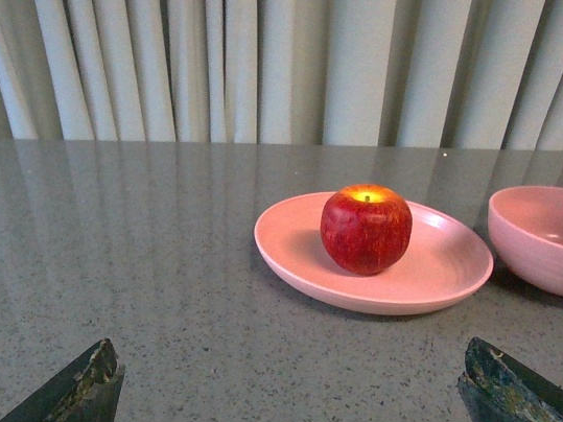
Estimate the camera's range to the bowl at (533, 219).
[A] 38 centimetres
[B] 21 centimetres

[A] 38 centimetres

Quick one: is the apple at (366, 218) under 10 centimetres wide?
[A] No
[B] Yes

[B] Yes

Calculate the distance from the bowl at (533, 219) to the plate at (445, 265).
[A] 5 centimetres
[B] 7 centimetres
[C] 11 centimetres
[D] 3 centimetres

[C] 11 centimetres

